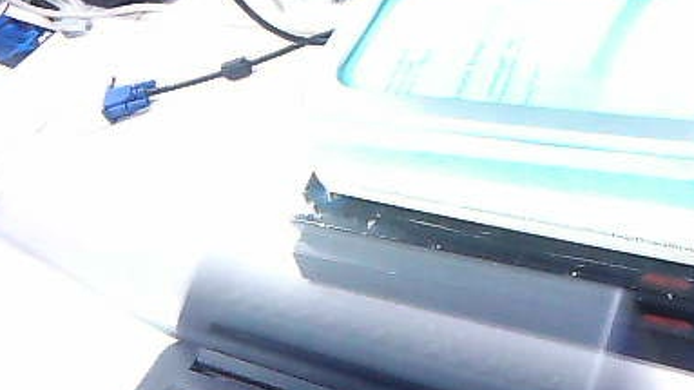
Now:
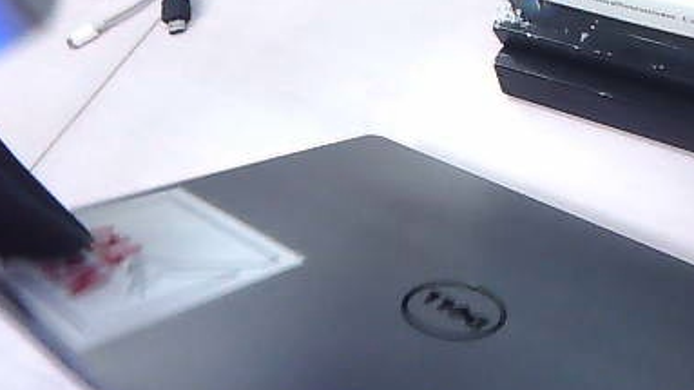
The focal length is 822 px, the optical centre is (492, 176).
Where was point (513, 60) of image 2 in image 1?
[310, 248]
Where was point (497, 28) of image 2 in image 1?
[294, 220]
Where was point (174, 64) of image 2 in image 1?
out of view
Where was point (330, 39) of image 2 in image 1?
[133, 237]
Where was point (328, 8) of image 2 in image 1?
[131, 207]
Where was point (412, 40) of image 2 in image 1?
[215, 234]
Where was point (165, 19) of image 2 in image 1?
out of view
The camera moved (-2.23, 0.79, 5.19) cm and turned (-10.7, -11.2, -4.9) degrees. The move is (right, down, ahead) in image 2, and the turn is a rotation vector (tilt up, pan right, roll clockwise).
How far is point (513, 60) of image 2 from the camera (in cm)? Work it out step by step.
Match in image 1: (310, 248)
Lens distortion: small
Without the rotation = (310, 248) rotated by (10.7, 11.2, 4.9) degrees = (475, 85)
Disparity in x = 475 − 513 = -38 px
Pixels from centre = 475 − 492 = -17 px
Depth = (focal length × move right − pixels from centre × move ahead) / disparity = (822 × (-2.23) − (-17) × 5.19) / (-38) = (-1833.06 − (-88.23)) / (-38) = -1744.83 / (-38) = 45.9 cm
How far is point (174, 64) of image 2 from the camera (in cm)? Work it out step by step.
Match in image 1: out of view, so can't triangulate
Depth ≈ 60.9 cm
